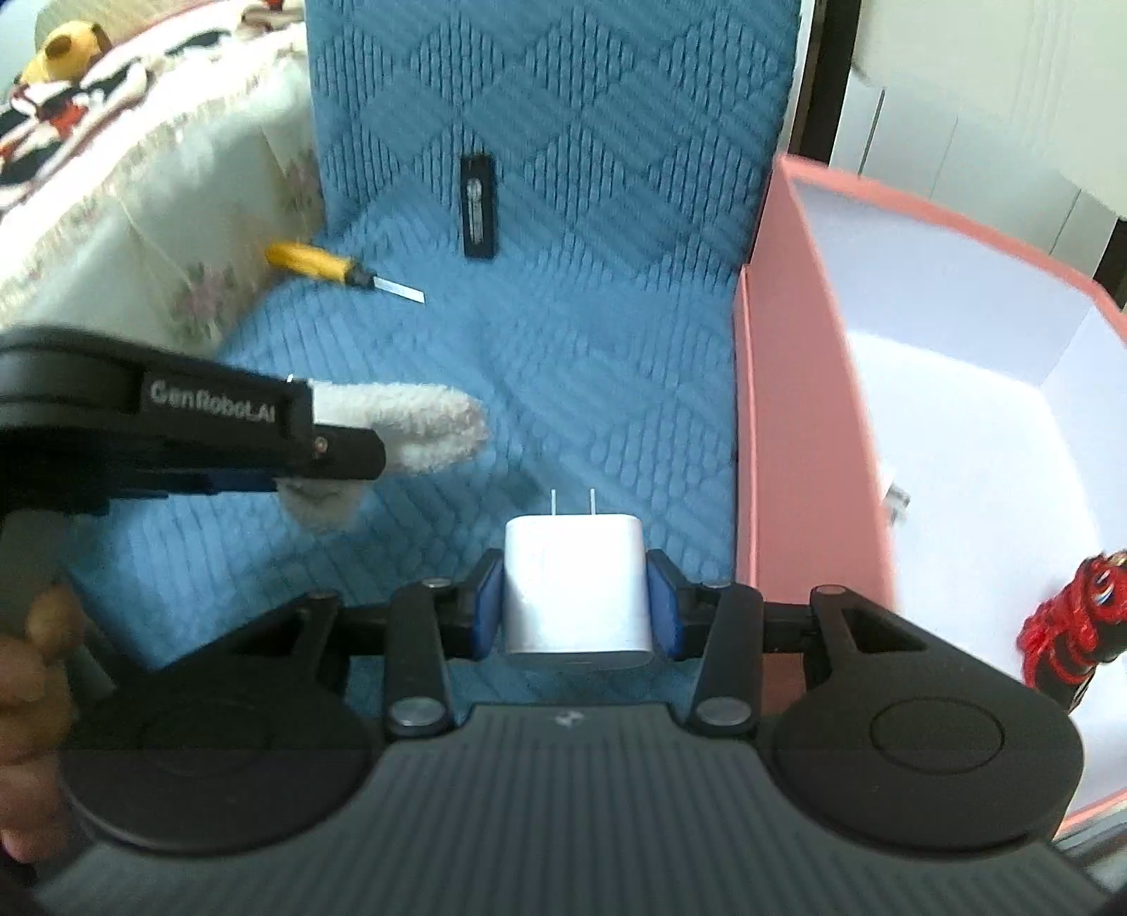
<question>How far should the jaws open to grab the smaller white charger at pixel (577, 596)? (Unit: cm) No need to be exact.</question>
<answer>Probably around 3 centimetres.</answer>
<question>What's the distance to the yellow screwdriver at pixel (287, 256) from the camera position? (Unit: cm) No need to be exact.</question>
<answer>Looks like 36 centimetres.</answer>
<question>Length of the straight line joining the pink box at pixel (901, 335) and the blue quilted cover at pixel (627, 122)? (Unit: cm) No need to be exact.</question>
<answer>Approximately 25 centimetres.</answer>
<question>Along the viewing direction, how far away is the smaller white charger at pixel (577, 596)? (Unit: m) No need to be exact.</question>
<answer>It's 0.12 metres away.</answer>
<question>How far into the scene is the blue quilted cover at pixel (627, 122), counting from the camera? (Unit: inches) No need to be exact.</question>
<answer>12 inches from the camera.</answer>
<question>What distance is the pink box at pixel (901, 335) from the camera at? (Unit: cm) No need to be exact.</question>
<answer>Roughly 33 centimetres.</answer>
